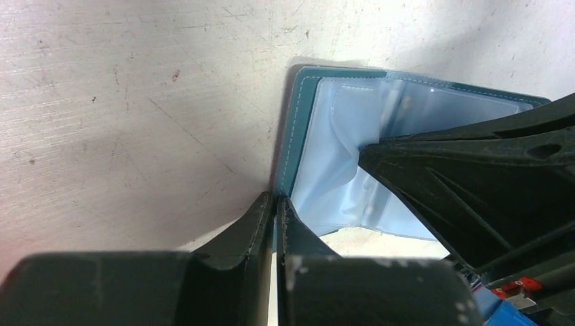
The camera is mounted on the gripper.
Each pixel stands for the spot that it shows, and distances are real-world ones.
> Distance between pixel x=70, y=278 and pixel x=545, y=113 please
Around 6.5 inches, point to point.
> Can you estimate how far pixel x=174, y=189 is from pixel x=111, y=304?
3.8 inches or so.
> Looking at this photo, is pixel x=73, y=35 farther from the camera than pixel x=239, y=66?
no
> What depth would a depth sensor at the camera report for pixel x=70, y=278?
About 1.2 inches from the camera.
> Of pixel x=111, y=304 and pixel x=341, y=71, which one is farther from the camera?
Pixel x=341, y=71 lies farther out.
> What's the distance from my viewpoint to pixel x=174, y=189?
4.8 inches, roughly.
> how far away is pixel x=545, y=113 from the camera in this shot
Estimated at 4.8 inches.
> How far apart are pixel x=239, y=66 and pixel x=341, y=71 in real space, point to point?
It's about 1.9 inches.
